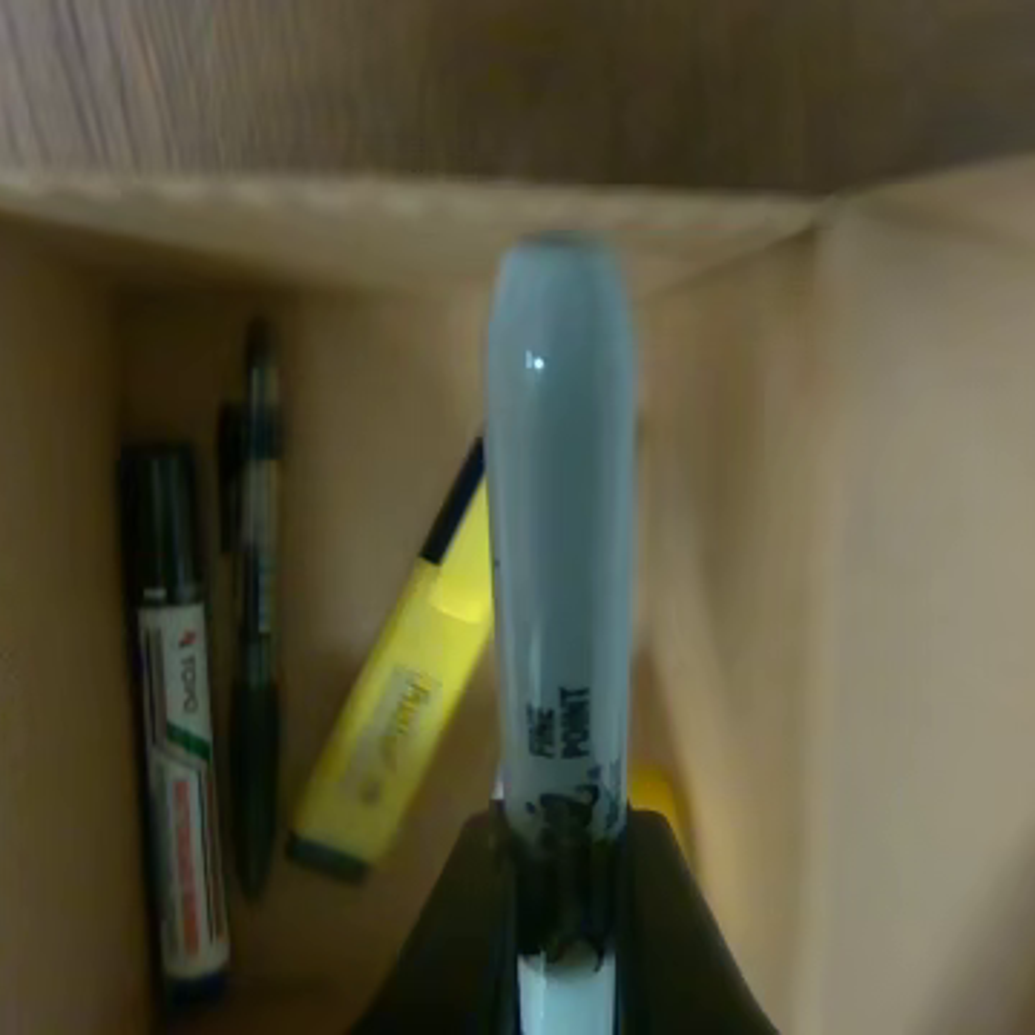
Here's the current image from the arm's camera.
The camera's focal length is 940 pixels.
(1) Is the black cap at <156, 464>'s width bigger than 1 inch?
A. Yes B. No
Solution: B
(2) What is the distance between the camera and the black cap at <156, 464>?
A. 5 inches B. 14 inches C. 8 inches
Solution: C
